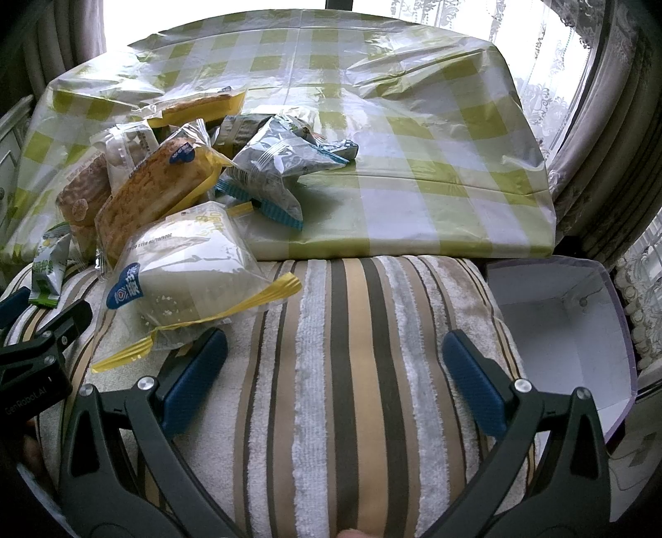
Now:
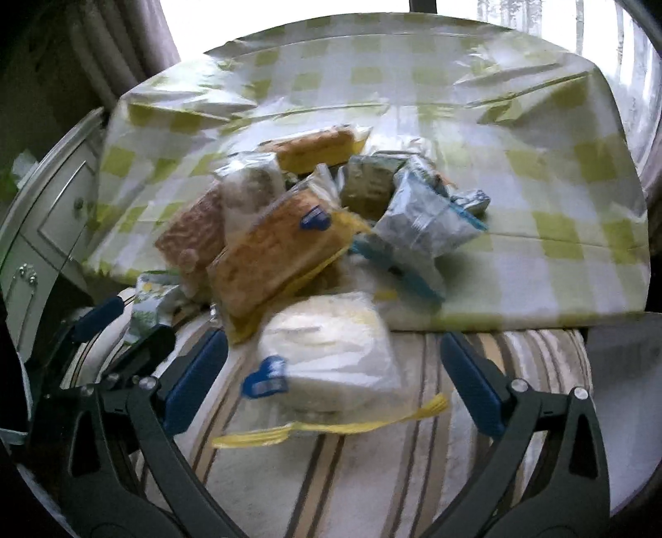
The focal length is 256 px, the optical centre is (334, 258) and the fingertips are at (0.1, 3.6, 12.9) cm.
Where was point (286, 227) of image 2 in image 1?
[159, 166]
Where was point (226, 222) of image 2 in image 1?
[112, 177]
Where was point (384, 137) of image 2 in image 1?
[268, 107]
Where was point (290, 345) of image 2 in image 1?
[145, 254]
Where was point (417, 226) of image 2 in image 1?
[268, 153]
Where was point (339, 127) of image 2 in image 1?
[222, 92]
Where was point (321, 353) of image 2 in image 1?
[170, 252]
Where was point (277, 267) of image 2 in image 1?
[148, 201]
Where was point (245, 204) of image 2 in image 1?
[126, 160]
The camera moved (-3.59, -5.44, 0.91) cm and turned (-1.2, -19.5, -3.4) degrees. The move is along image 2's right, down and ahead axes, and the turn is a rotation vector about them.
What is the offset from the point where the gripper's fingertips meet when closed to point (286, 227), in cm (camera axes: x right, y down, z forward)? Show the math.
Same point in image 1: (159, 166)
Lens distortion: too large to triangulate
Depth ≈ 15.5 cm
Right of the camera = (x − centre x) × depth ÷ focal length = (286 − 334) × 15.5 ÷ 256 = -2.9 cm
Down from the camera = (y − centre y) × depth ÷ focal length = (227 − 258) × 15.5 ÷ 256 = -1.9 cm
From the fingertips = (right, down, depth) − fingertips = (-2.9, -1.9, 15.5) − (0.1, 3.6, 12.9) = (-3.0, -5.5, 2.6) cm
Would the fingertips close on that exact spot? no
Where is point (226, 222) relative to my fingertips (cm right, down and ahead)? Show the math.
Same point in image 1: (112, 177)
Lens distortion: too large to triangulate
Depth ≈ 18.4 cm
Right of the camera ≈ -8.3 cm
Down from the camera ≈ -2.8 cm
From the fingertips = (right, down, depth) − fingertips = (-8.3, -2.8, 18.4) − (0.1, 3.6, 12.9) = (-8.4, -6.4, 5.5) cm
Would the fingertips close on that exact spot? no
